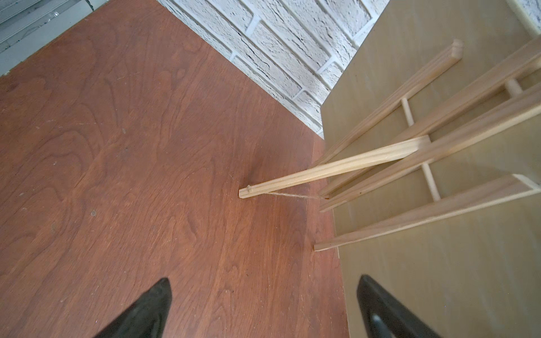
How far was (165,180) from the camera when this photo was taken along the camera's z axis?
0.966ft

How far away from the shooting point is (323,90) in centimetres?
47.7

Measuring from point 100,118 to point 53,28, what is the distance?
15.3 cm

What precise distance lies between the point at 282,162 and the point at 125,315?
1.314 ft

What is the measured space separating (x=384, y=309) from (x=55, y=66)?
0.424 m

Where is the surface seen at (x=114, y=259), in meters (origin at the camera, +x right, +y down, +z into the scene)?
(-0.188, 0.099, 0.235)

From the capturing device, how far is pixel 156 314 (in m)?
0.079

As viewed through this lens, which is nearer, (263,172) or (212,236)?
(212,236)

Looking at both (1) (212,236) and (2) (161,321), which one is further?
(1) (212,236)

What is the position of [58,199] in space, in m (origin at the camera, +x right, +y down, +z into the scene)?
(-0.244, 0.028, 0.223)

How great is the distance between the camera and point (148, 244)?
259mm

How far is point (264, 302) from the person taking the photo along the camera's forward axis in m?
0.328

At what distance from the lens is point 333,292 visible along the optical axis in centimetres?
42.2

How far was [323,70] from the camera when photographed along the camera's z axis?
440mm

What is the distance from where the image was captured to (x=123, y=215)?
25.2 centimetres

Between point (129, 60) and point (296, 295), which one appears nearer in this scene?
point (129, 60)

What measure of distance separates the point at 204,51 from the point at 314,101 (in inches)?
11.42
